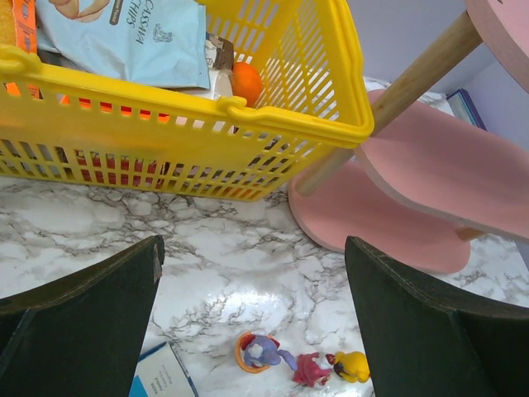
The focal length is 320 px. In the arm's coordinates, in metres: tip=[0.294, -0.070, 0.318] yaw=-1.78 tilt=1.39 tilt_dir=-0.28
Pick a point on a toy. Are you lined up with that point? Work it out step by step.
Toy: pixel (259, 349)
Spot straight below the gripper: (168, 328)
Error right in the image ≈ 0.092 m
Error up in the image ≈ -0.026 m
Image right, in the arm's axes = (cos(yaw), sin(yaw)) = (cos(-1.78), sin(-1.78)) = (-0.208, -0.978)
Image up, in the arm's axes = (-sin(yaw), cos(yaw)) = (0.978, -0.208)
Move = error right × image right + error up × image up = 0.092 × (-0.208, -0.978) + (-0.026) × (0.978, -0.208) = (-0.045, -0.085) m
New position = tip + move = (0.294, -0.070) + (-0.045, -0.085) = (0.249, -0.155) m
Length of the move = √((-0.045)² + (-0.085)²) = 0.096 m
Lined up (within 0.02 m)? 0.096 ≥ 0.02, so no
